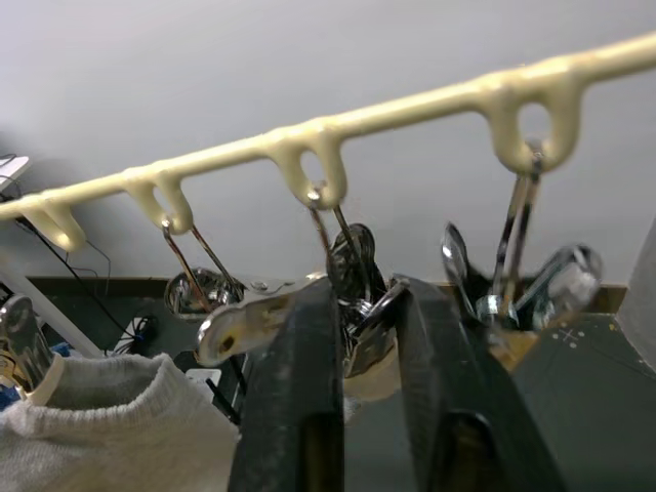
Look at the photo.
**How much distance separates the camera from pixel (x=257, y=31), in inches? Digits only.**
28.0

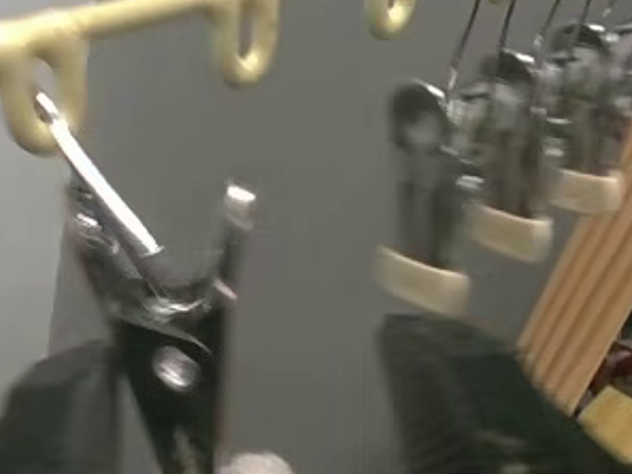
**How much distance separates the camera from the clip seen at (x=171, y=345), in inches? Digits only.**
4.2

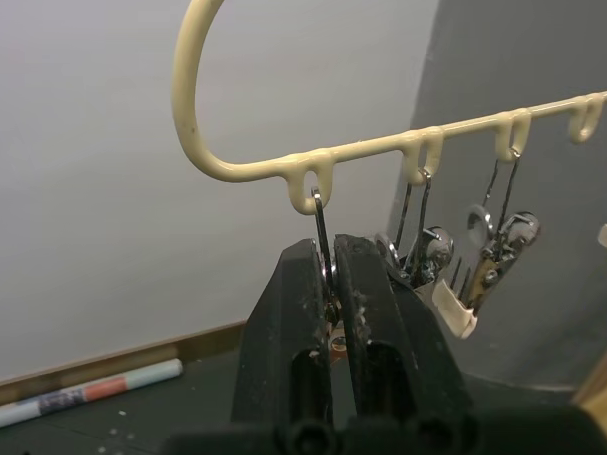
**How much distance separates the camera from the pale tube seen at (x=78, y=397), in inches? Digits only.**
35.6

